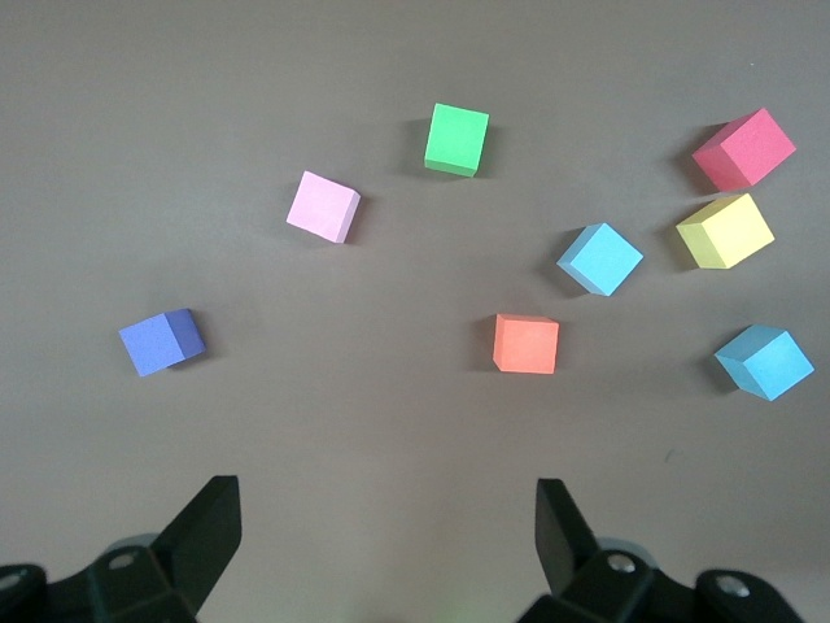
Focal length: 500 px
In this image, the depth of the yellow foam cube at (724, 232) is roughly 56.1 centimeters.
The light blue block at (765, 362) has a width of 8.1 centimeters.
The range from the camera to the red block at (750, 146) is 55.0 centimeters.
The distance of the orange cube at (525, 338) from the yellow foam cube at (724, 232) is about 25.1 centimeters.
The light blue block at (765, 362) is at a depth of 58.2 centimeters.
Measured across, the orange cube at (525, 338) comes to 7.2 centimeters.
